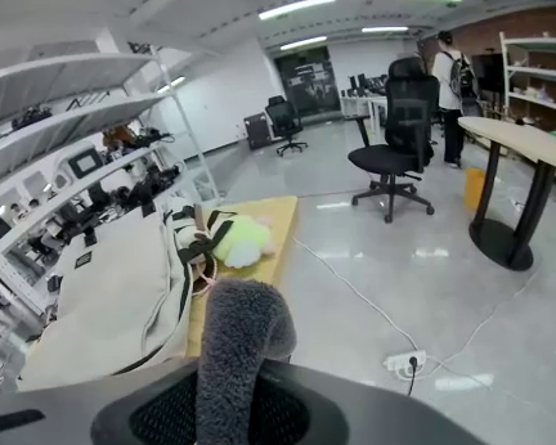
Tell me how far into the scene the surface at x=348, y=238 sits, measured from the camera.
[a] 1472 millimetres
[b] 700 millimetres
a
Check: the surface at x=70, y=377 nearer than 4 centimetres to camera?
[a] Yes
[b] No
b
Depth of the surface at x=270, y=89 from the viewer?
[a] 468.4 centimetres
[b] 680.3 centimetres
a
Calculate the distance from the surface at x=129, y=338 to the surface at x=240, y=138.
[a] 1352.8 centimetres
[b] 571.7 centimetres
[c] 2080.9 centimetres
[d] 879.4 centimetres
b
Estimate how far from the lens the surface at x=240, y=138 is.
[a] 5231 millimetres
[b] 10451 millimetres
a
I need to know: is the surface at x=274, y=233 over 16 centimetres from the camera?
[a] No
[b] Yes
b
